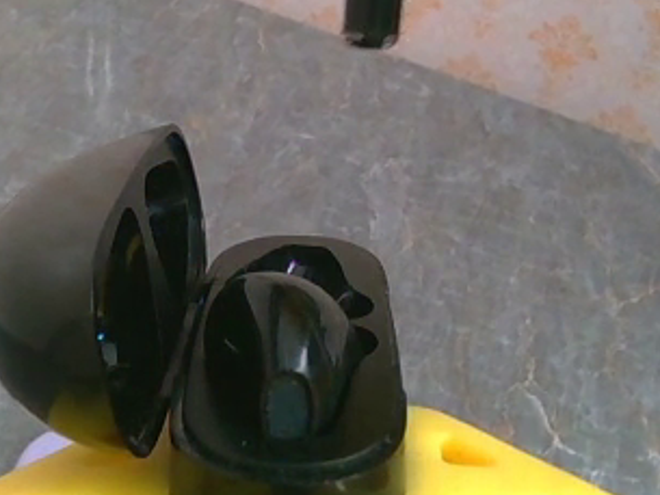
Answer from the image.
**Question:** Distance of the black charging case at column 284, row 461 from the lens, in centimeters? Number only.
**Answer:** 7.5

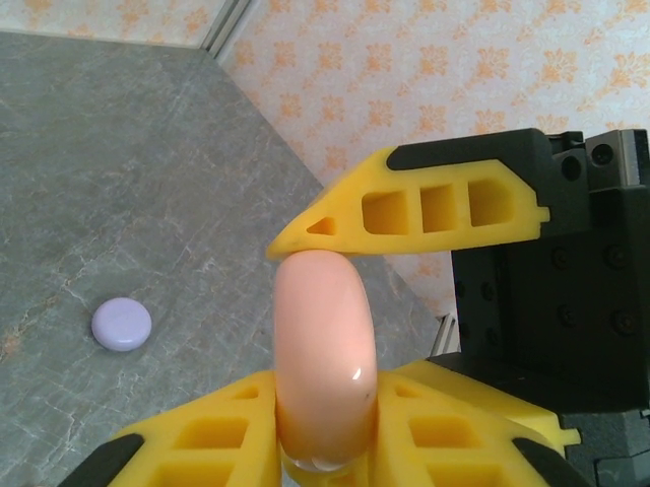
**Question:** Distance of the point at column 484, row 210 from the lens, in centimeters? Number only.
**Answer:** 9.8

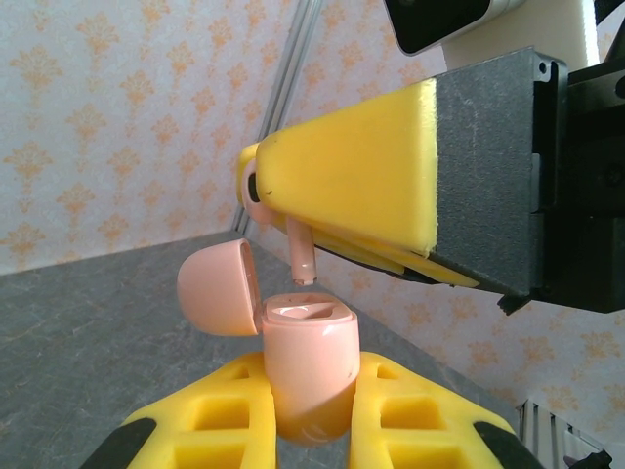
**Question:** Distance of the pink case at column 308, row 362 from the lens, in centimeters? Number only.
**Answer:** 7.0

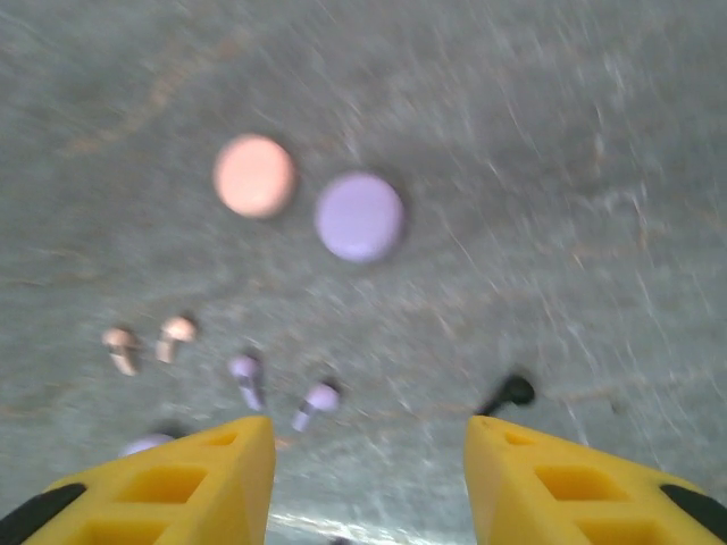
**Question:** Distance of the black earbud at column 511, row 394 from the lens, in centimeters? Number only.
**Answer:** 22.1

